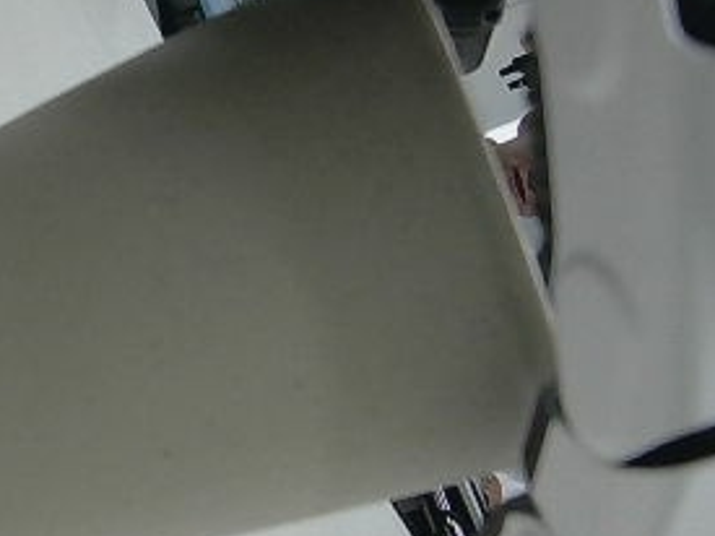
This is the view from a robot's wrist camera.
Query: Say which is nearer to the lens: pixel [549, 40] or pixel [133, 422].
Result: Pixel [549, 40].
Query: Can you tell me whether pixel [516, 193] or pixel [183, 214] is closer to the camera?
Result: Pixel [183, 214].
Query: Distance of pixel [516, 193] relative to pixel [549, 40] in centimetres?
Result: 10.1 centimeters.
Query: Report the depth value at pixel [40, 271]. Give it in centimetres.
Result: 14.5 centimeters.
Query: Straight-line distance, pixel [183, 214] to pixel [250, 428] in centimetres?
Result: 2.7 centimeters.
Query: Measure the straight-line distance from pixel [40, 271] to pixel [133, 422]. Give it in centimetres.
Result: 2.2 centimeters.
